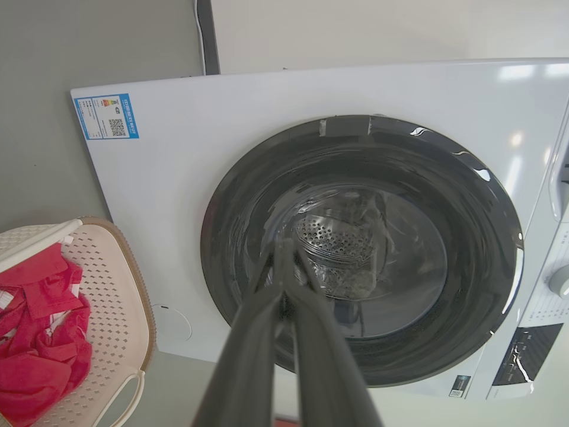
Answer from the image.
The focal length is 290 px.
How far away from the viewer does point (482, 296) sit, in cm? Point (482, 296) sits 42.0 centimetres from the camera.
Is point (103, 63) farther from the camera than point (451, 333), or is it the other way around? Of point (103, 63) and point (451, 333), the one farther from the camera is point (103, 63).
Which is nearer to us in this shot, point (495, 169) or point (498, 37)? Comparing how far point (495, 169) and point (498, 37) are from the camera, the nearer is point (495, 169).
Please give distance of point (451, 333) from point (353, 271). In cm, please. The 3D distance between point (451, 333) and point (353, 271) comes to 17.9 centimetres.
